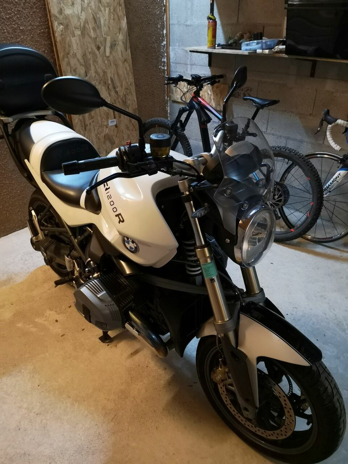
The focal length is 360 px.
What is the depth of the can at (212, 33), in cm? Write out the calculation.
Edge pixels: (211, 14), (211, 48)
Physical span ≈ 26.4 cm
Span in pixels = 48 − 14 = 34 px
Depth = focal length × physical span / span in pixels = 360 × 26.4 / 34 = 279.5 cm
